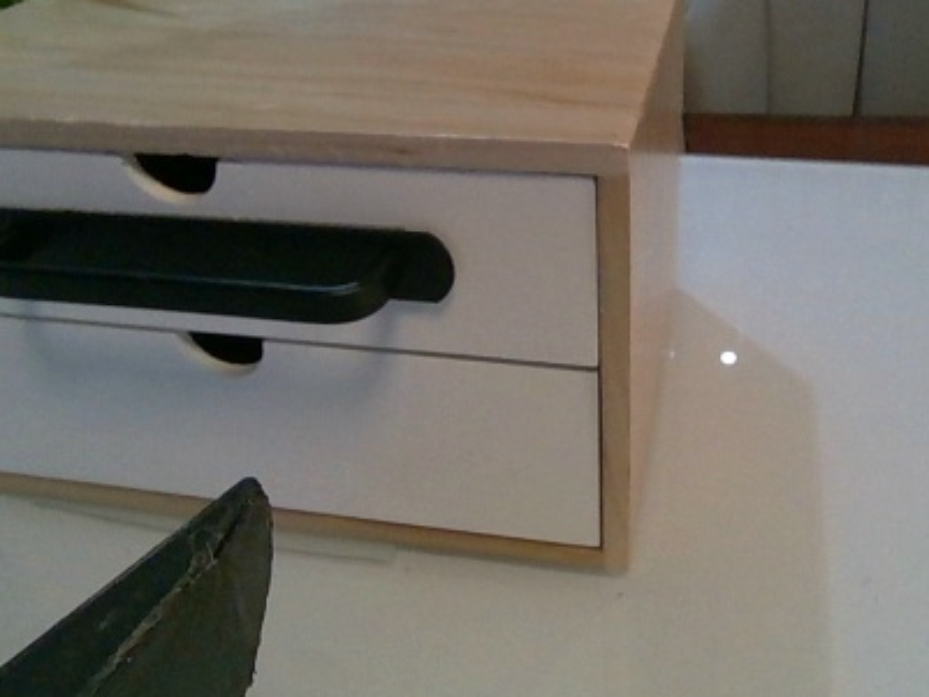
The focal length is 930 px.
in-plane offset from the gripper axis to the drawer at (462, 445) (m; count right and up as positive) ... -0.055, -0.177
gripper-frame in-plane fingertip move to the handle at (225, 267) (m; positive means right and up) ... -0.135, -0.086
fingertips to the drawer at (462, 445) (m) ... 0.297
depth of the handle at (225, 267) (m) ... 0.335
